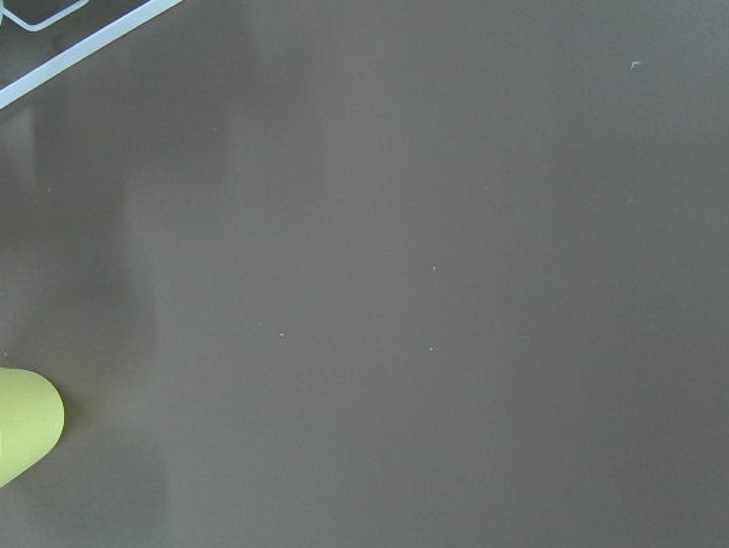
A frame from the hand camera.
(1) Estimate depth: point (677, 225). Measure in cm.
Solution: 36.8 cm
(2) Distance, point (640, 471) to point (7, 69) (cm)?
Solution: 45.8 cm
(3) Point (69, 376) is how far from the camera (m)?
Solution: 0.368 m
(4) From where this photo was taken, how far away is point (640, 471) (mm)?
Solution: 359 mm
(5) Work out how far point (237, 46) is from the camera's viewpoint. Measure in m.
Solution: 0.380 m
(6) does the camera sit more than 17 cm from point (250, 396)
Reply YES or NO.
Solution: YES
